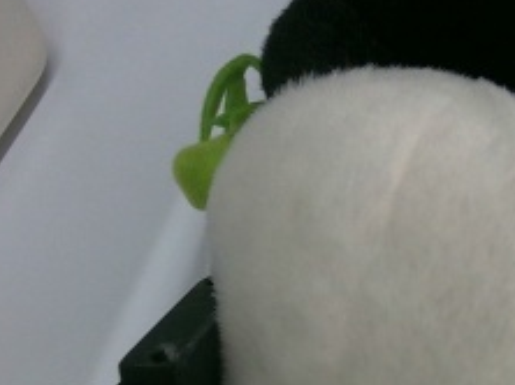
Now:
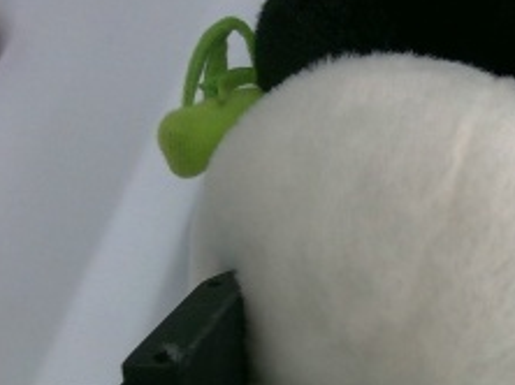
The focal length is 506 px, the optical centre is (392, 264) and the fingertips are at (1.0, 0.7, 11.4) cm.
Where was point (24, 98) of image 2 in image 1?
[69, 127]
